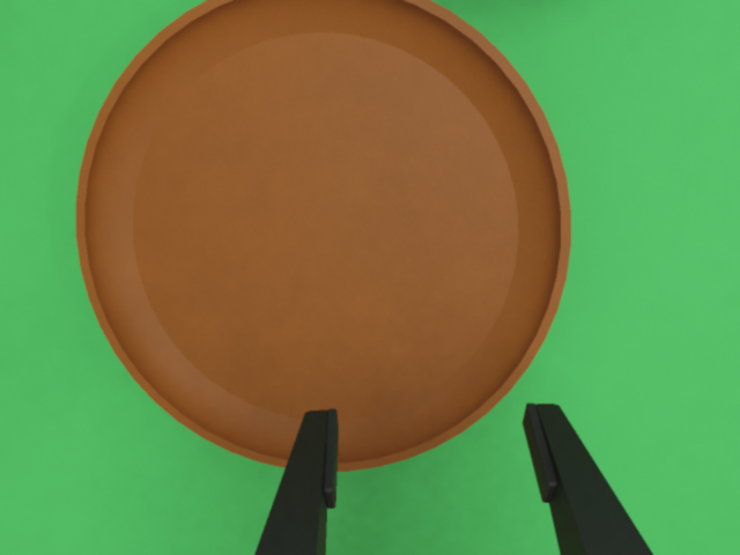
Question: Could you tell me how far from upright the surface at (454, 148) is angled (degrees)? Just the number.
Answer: 90

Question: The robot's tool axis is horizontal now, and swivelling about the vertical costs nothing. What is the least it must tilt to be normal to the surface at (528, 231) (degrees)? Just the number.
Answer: 65

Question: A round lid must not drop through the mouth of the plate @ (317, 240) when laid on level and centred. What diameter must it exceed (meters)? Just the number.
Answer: 0.156

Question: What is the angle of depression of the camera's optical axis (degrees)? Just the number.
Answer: 79

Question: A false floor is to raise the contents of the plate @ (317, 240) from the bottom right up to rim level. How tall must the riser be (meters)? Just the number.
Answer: 0.010

